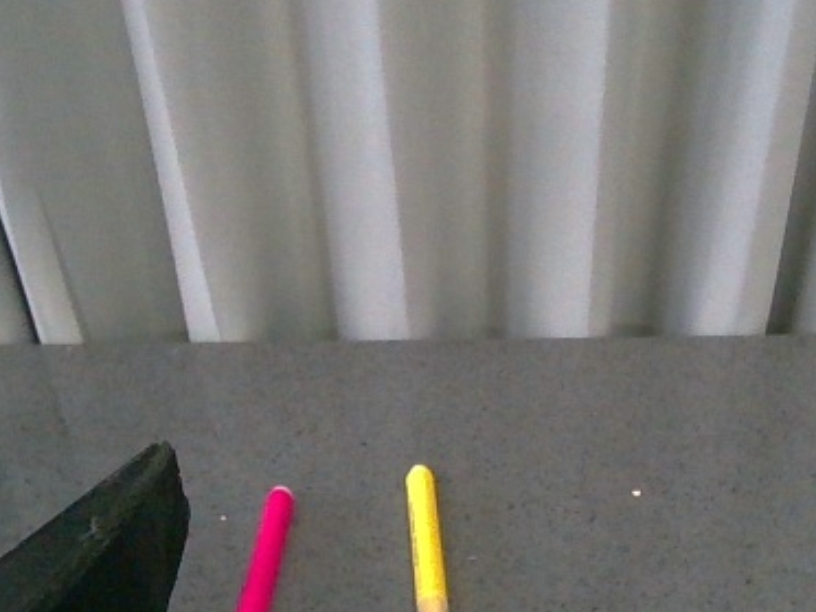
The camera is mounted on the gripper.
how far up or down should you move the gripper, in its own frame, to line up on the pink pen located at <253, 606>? down: 0.29 metres
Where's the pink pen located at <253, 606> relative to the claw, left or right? left
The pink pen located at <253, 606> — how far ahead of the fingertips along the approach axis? approximately 0.22 metres
